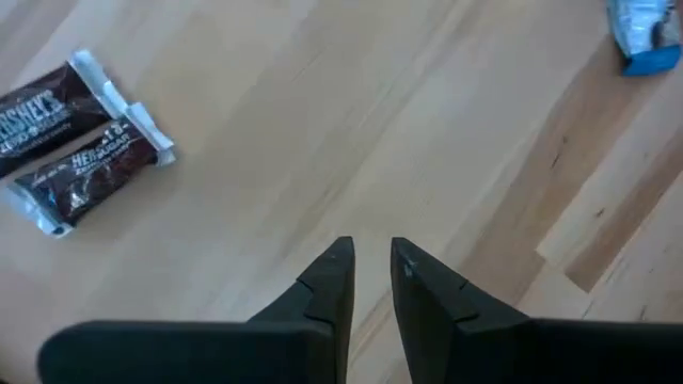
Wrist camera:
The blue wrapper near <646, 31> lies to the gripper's right.
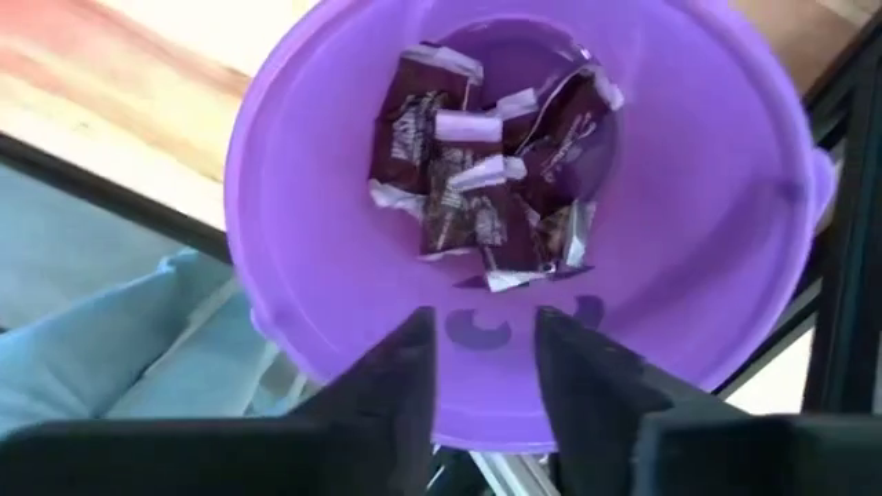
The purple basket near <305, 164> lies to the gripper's left.
